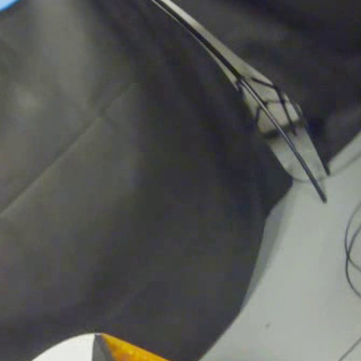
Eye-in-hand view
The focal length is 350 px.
The range from the camera to pixel (x=246, y=335) is 71.7 centimetres.
The creased black cloth booth wall seen at (x=26, y=198) lies at a distance from pixel (x=299, y=241) of about 69.4 centimetres.
By my estimate, the creased black cloth booth wall seen at (x=26, y=198) is 67.7 centimetres from the camera.
The estimated depth of pixel (x=120, y=16) from the camera is 79.3 centimetres.
Comparing pixel (x=90, y=264) and pixel (x=299, y=241), the smaller distance from the camera belongs to pixel (x=90, y=264).
By my estimate, pixel (x=100, y=314) is 76.3 centimetres from the camera.
distance from pixel (x=142, y=169) to pixel (x=120, y=16) is roughly 45.0 centimetres
The camera sees pixel (x=184, y=158) at a depth of 86.0 centimetres.
